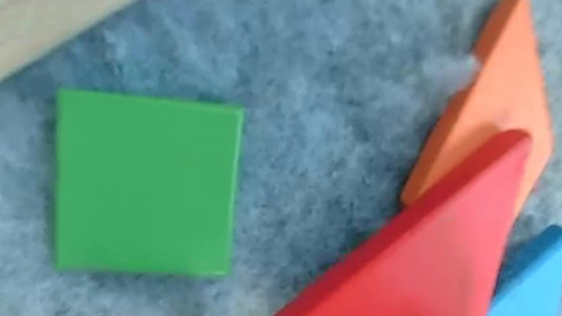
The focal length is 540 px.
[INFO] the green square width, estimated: 3.4 cm
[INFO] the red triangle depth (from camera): 10.9 cm
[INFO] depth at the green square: 10.5 cm
